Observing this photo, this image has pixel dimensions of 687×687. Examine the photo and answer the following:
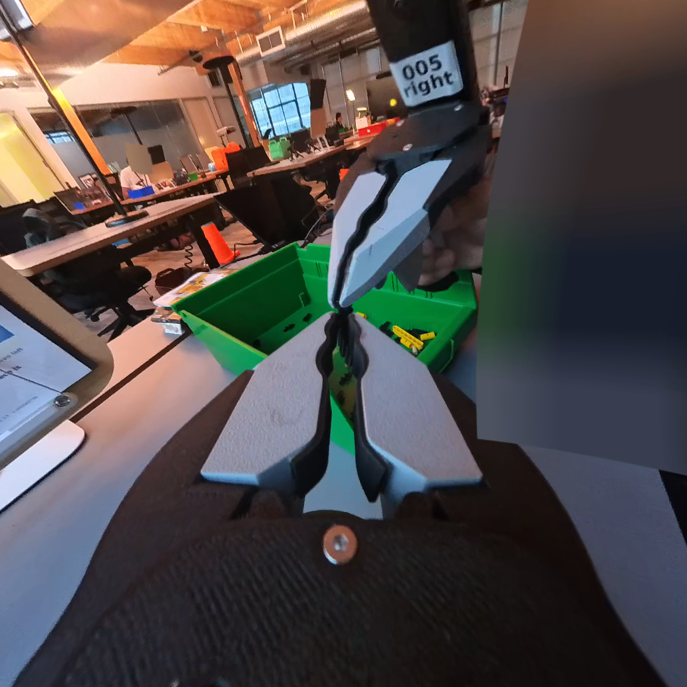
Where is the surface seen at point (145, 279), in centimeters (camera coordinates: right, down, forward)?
(-139.6, -45.4, 203.5)

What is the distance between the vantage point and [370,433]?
74 mm

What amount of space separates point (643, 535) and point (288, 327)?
1.339 ft

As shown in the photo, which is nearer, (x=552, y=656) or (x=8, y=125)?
(x=552, y=656)

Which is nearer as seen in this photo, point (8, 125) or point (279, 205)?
point (279, 205)

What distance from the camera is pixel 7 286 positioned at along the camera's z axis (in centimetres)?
29.9

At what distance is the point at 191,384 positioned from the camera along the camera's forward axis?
390mm

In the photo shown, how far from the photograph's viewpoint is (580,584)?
0.159ft

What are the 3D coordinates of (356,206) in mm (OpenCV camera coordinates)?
(8, -82, 172)

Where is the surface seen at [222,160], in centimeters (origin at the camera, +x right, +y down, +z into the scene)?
(-201.6, -303.7, 478.3)

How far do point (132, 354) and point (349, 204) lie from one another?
0.493 m

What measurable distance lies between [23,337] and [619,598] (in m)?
0.515

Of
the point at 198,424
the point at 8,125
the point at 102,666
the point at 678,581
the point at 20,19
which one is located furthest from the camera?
the point at 8,125

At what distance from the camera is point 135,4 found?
11.702ft

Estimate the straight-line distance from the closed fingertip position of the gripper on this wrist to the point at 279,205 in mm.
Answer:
862

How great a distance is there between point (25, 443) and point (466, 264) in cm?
42.4

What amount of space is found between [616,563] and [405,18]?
1.068 feet

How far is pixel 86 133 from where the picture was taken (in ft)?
16.297

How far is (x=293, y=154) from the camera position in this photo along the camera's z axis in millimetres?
3147

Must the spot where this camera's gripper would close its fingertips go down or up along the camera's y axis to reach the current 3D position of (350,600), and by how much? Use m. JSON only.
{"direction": "down", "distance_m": 0.054}

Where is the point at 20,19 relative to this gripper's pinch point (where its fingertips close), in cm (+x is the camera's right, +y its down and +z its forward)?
(-144.9, -143.8, 114.0)

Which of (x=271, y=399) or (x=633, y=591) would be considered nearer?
(x=271, y=399)

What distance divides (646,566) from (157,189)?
5436 mm

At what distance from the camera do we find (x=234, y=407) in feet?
0.266

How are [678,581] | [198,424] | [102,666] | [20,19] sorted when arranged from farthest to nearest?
[20,19] > [678,581] > [198,424] > [102,666]

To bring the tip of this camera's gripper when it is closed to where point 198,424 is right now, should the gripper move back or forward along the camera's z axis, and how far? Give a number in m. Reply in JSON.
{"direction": "back", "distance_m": 0.076}

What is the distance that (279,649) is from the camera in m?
0.039
